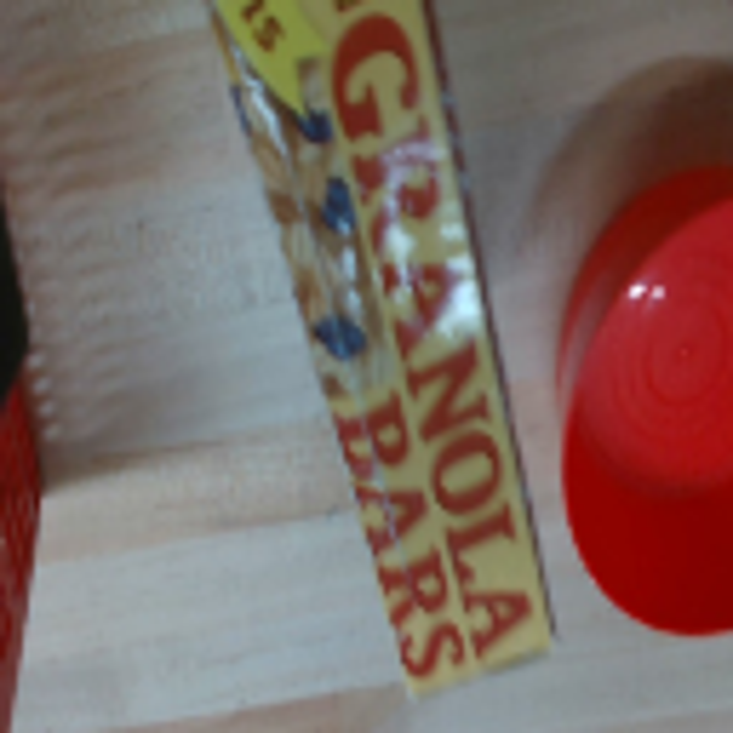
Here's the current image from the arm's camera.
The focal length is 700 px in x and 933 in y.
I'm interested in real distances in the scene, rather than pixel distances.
Query: Give an estimate of the distance between the spot at pixel (x=352, y=546) and the spot at pixel (x=277, y=289).
Result: about 3.6 inches
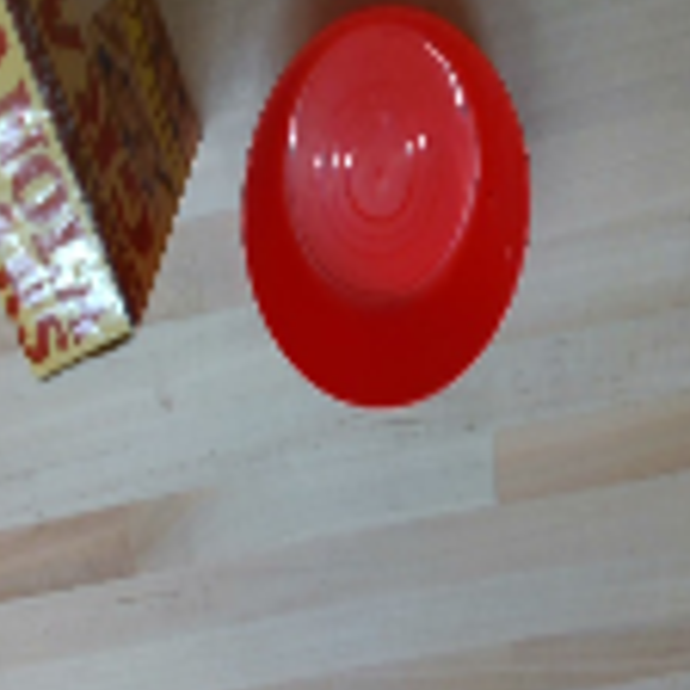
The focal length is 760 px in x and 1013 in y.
Query: Give an estimate of the distance between the spot at pixel (x=132, y=113) and the spot at pixel (x=335, y=243).
Result: about 4.3 inches
